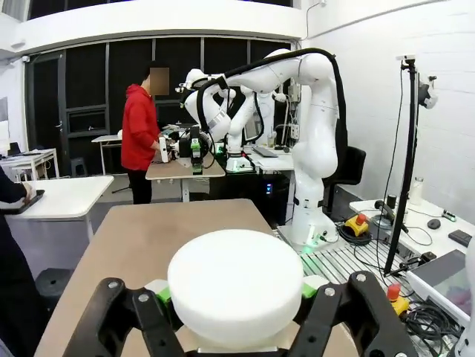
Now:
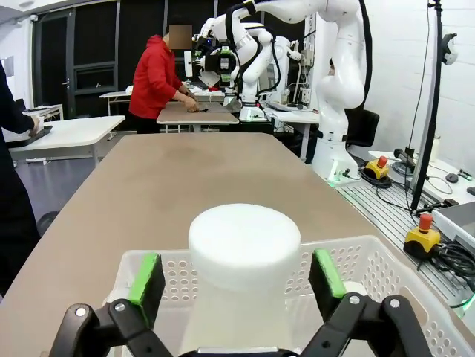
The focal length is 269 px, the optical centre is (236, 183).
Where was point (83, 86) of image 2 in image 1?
[76, 129]
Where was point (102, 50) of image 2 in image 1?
[93, 93]
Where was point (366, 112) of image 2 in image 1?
[352, 148]
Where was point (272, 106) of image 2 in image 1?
[258, 152]
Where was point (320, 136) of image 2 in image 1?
[297, 203]
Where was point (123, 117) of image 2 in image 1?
[112, 179]
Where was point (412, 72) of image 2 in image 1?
[397, 104]
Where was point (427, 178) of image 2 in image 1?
[406, 230]
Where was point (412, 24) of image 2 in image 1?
[395, 55]
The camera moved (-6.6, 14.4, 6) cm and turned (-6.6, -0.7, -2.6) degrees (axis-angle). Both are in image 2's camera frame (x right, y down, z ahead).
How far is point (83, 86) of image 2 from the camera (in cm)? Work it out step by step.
Match in image 1: (76, 129)
Lens distortion: too large to triangulate
Depth ≈ 415.2 cm
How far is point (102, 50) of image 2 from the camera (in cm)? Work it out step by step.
Match in image 1: (93, 93)
Lens distortion: too large to triangulate
Depth ≈ 392.3 cm
